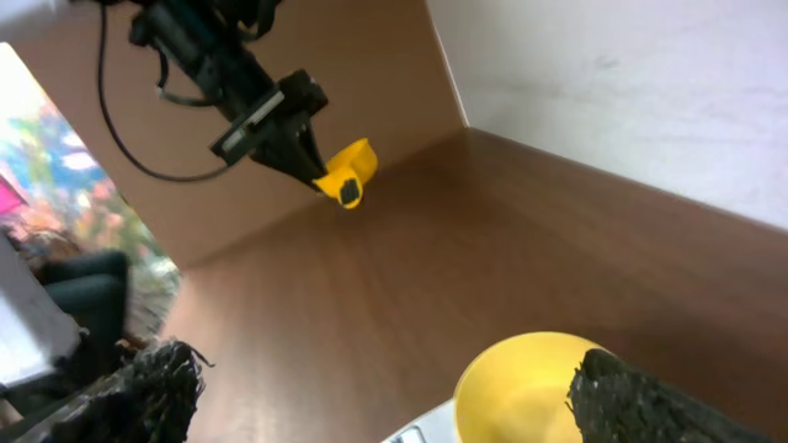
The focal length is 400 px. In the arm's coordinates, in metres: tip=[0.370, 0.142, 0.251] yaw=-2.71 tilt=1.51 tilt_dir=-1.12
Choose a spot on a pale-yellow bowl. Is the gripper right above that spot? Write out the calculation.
Pale-yellow bowl: pixel (512, 387)
Spot straight below the gripper: below the image
Error right in the image ≈ 0.019 m
Error up in the image ≈ 0.151 m
Image right, in the arm's axes = (cos(yaw), sin(yaw)) = (cos(-2.71), sin(-2.71)) = (-0.908, -0.418)
Image up, in the arm's axes = (-sin(yaw), cos(yaw)) = (0.418, -0.908)
Move = error right × image right + error up × image up = 0.019 × (-0.908, -0.418) + 0.151 × (0.418, -0.908) = (0.046, -0.145) m
New position = tip + move = (0.370, 0.142) + (0.046, -0.145) = (0.416, -0.003) m
Length of the move = √(0.046² + (-0.145)²) = 0.152 m
Lined up (within 0.02 m)? 0.152 ≥ 0.02, so no
